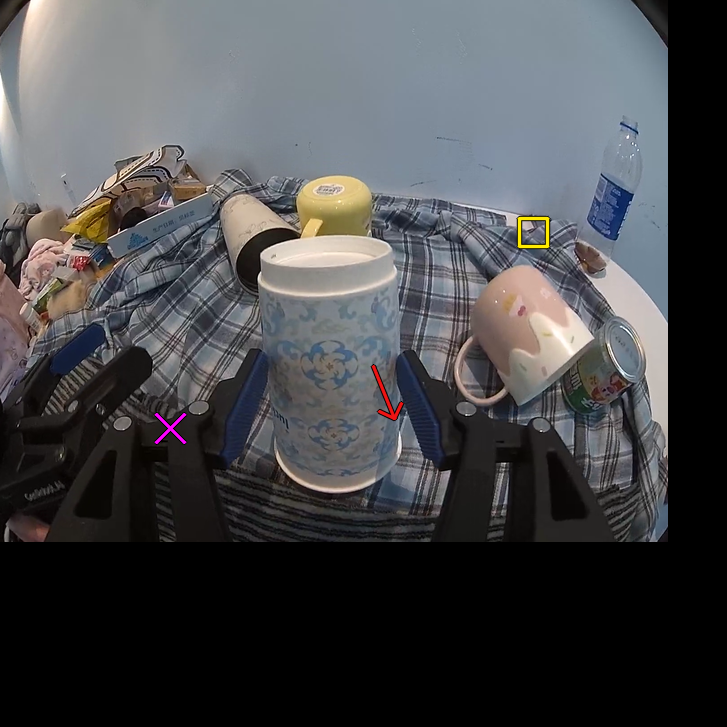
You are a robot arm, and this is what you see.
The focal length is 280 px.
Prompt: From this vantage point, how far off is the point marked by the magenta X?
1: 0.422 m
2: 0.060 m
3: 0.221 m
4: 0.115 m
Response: 2: 0.060 m

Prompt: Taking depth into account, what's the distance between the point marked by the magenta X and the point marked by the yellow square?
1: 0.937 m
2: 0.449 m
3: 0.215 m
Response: 2: 0.449 m

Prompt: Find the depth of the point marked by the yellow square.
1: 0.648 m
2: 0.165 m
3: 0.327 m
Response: 3: 0.327 m

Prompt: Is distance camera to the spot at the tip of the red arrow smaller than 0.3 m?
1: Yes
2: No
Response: 1: Yes

